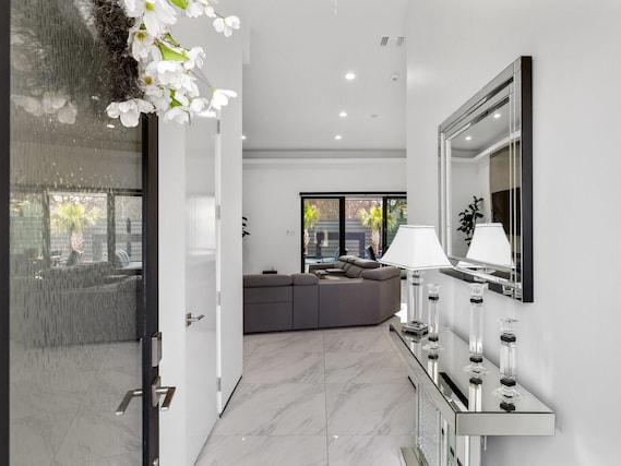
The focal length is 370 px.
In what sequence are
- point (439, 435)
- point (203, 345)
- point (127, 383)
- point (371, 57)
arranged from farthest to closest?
point (371, 57), point (203, 345), point (439, 435), point (127, 383)

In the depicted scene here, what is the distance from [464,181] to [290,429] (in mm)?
1920

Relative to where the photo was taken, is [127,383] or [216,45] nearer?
[127,383]

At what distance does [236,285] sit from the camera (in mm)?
3212

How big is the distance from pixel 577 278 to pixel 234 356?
100 inches

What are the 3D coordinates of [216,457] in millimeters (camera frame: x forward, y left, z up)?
(2157, 556, -1328)

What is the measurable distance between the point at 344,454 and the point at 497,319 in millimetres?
1257

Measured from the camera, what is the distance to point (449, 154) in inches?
86.4

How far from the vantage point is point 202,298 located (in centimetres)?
218

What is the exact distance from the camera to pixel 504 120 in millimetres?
1555

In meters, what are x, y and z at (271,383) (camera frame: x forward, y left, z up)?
(3.19, 0.35, -1.31)

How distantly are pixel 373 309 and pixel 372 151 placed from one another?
4.31 metres

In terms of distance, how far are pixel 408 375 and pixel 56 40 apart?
3357 mm

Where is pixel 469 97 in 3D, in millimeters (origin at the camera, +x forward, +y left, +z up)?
(1918, -823, 701)

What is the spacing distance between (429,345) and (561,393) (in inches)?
27.3

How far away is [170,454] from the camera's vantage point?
1.85 meters

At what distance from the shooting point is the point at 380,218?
8981 mm

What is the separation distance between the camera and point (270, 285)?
4748mm

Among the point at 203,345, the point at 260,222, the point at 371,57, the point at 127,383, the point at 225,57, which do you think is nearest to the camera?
the point at 127,383

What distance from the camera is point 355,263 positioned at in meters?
6.83

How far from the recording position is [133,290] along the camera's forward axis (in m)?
1.01

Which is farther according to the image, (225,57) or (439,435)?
(225,57)

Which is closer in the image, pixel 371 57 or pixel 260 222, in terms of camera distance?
pixel 371 57
